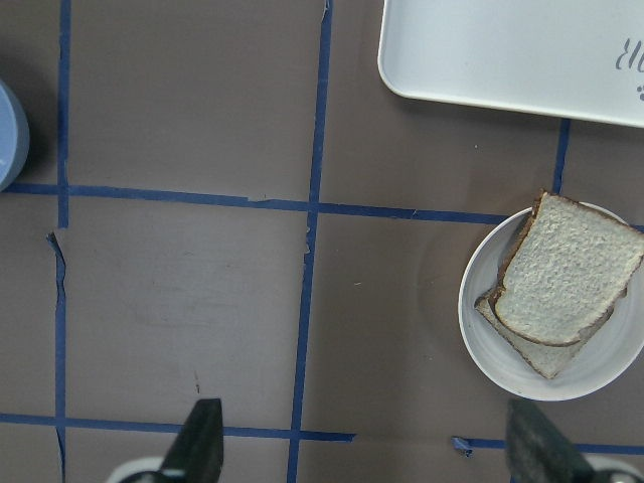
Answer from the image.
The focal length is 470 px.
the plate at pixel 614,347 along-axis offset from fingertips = 0.317 m
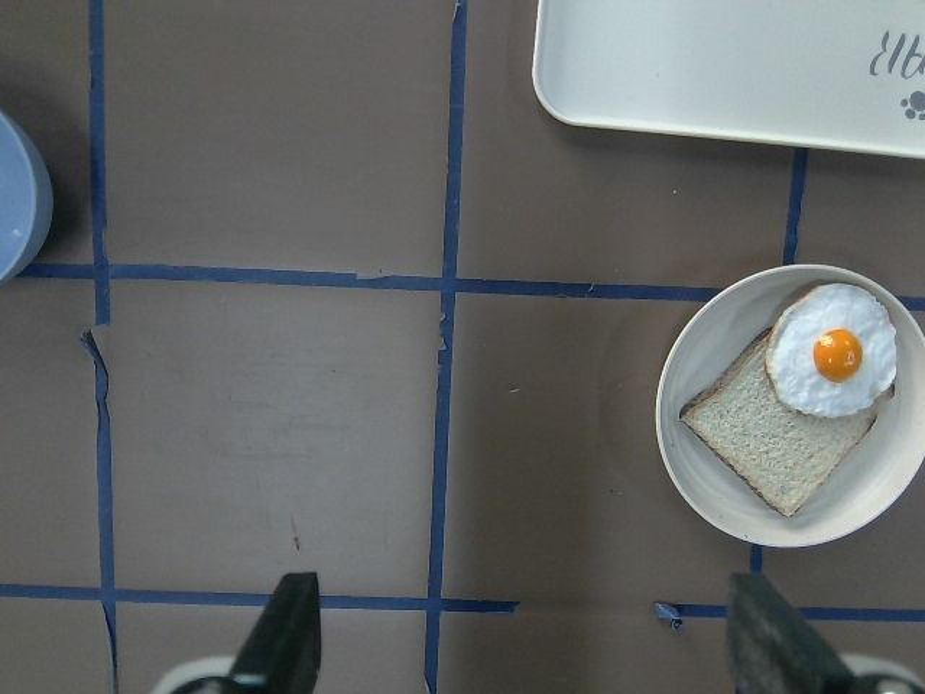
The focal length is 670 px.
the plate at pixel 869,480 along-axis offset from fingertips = 0.324 m
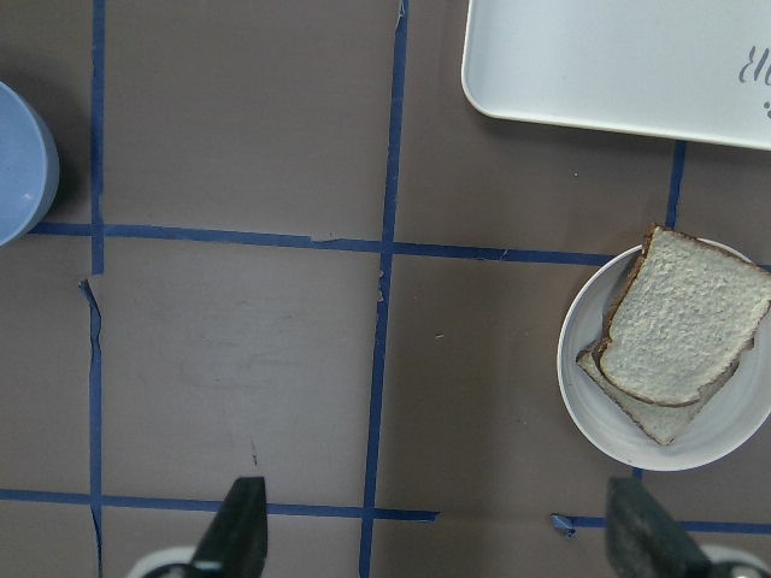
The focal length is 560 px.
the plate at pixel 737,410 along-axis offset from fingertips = 0.329 m
